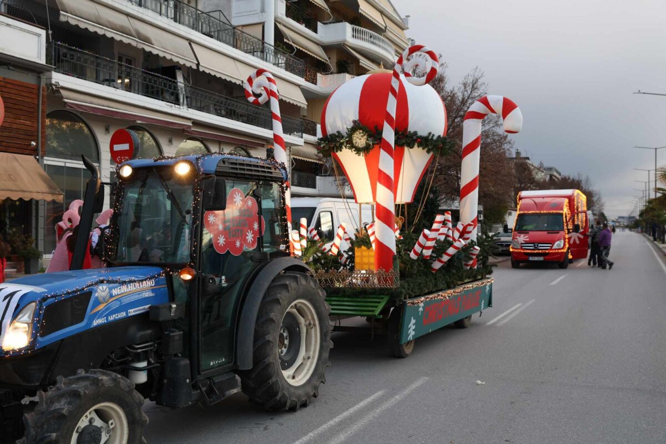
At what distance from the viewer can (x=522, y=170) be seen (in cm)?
5756

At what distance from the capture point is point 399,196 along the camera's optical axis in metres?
10.8

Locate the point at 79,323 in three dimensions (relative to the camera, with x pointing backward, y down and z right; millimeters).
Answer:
(-3812, 632, -1585)

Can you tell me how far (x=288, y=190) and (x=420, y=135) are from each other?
411 centimetres

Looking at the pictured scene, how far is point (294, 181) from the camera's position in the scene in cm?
3347

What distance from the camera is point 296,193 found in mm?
33094

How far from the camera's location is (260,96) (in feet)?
31.6

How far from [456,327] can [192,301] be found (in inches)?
265

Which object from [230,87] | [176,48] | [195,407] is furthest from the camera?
[230,87]

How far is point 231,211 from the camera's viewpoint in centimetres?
502

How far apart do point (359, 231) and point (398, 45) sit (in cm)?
3810

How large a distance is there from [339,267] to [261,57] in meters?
21.0

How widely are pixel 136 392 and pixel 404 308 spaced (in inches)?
165

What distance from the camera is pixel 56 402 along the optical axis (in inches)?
136

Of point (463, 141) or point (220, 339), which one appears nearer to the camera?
point (220, 339)

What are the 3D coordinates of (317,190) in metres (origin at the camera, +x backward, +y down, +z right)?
(-35.38, -1.82, -0.92)

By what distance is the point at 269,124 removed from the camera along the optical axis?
26984 mm

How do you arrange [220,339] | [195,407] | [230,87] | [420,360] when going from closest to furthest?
[220,339] < [195,407] < [420,360] < [230,87]

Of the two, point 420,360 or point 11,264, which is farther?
point 11,264

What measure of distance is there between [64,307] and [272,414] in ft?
7.97

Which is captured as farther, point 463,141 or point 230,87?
point 230,87

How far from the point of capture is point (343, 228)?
9.35 metres

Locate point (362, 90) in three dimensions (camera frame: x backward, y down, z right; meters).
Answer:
(-10.77, -2.33, 0.52)
